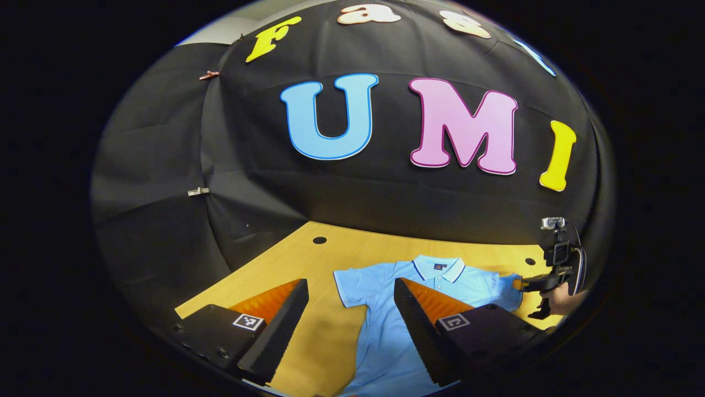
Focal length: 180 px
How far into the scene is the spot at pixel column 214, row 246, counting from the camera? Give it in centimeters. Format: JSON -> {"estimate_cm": 63.9}
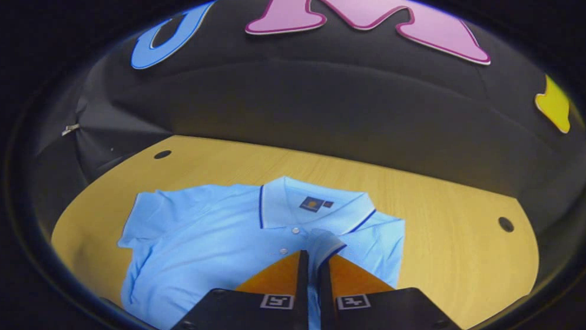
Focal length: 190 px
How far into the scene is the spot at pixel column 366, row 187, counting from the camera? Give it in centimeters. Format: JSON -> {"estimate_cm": 32.6}
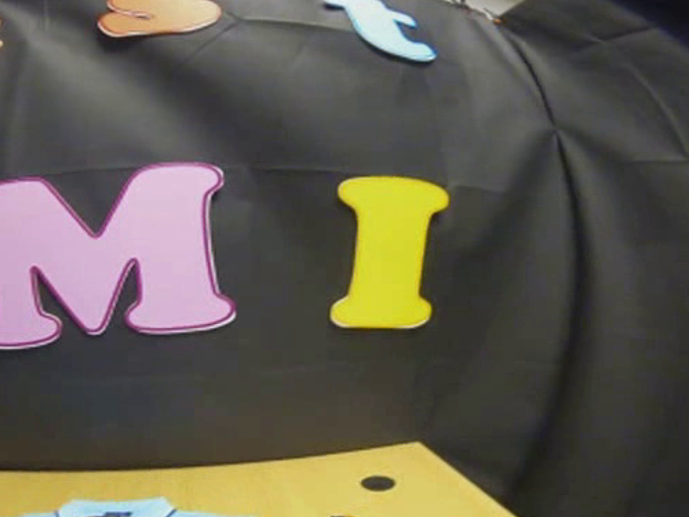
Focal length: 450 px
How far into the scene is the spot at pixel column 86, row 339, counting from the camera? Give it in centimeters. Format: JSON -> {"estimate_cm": 55.5}
